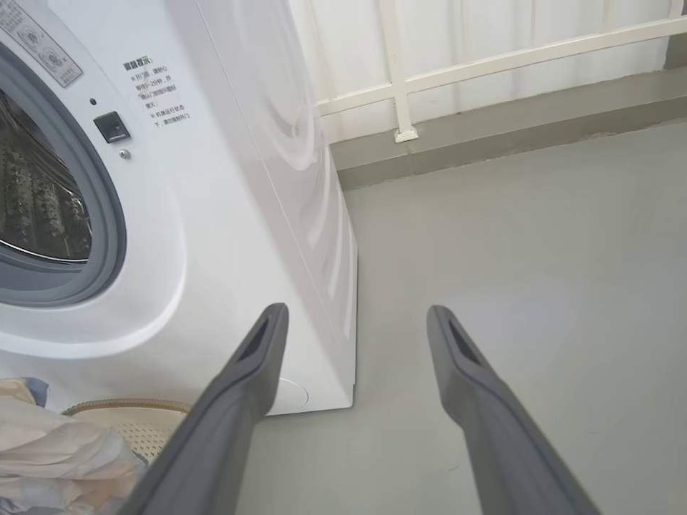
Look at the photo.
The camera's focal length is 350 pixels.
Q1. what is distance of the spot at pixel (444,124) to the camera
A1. Estimated at 106.8 centimetres.

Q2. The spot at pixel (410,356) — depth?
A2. About 55.5 centimetres from the camera.

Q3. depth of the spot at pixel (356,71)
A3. Estimated at 98.2 centimetres.

